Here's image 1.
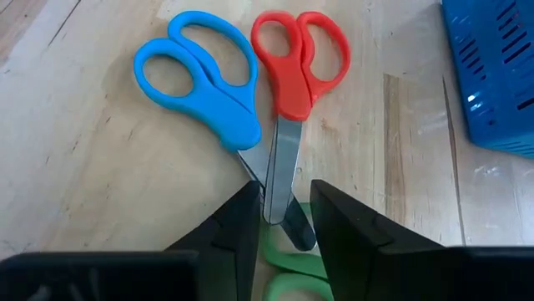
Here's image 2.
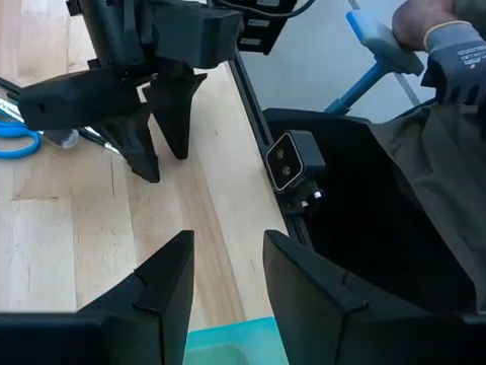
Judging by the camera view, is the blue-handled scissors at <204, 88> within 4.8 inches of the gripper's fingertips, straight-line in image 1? yes
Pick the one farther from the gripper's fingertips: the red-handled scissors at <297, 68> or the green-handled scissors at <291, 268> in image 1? the red-handled scissors
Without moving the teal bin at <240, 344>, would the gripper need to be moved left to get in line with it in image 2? no
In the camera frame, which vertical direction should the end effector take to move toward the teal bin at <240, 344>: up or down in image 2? down
